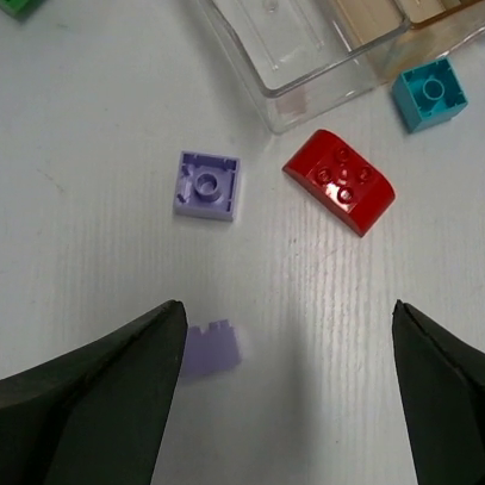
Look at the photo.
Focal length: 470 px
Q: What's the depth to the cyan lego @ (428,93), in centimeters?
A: 28.4 centimeters.
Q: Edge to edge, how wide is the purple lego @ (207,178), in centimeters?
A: 3.3 centimeters.
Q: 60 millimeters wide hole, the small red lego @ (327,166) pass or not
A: Yes.
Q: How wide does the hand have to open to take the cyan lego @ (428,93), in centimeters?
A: 3.7 centimeters.
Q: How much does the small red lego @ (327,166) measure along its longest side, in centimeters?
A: 5.9 centimeters.
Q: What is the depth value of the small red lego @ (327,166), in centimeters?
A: 26.5 centimeters.
